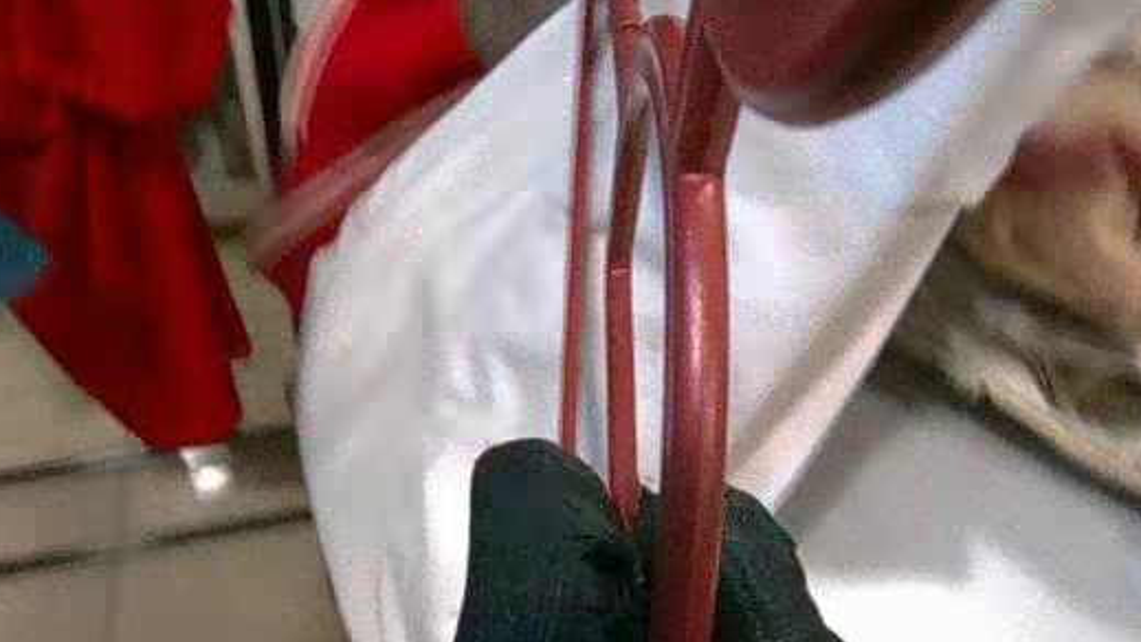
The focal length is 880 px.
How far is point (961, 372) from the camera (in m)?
0.26
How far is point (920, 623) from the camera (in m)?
0.23
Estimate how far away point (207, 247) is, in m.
0.80
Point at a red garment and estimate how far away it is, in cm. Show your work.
Position in the image: (383, 58)
Edges: (291, 72), (398, 152)
Span in pixels = sqrt((398 - 291)**2 + (152 - 72)**2) = 134 px
Actual span ~ 4.0 cm
Depth = focal length * actual span / span in pixels = 880 * 4.0 / 134 = 26.3 cm
